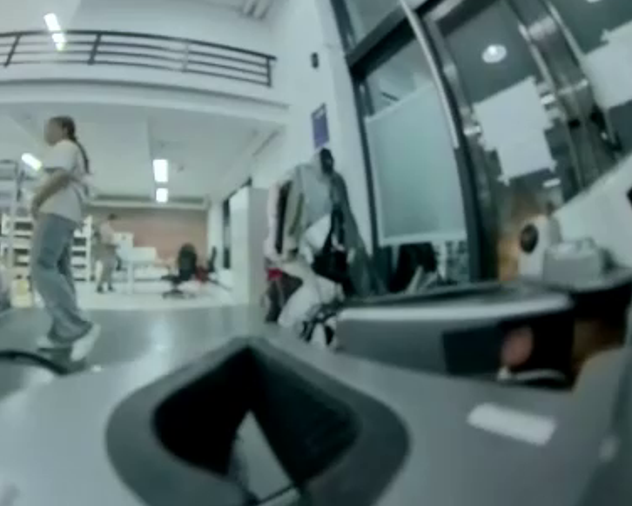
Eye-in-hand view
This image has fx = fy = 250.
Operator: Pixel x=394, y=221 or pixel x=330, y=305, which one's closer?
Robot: pixel x=330, y=305
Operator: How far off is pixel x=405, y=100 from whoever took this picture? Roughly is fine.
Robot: 6 feet
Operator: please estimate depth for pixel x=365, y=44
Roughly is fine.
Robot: 7 feet
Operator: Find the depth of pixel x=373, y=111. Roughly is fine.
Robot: 7 feet
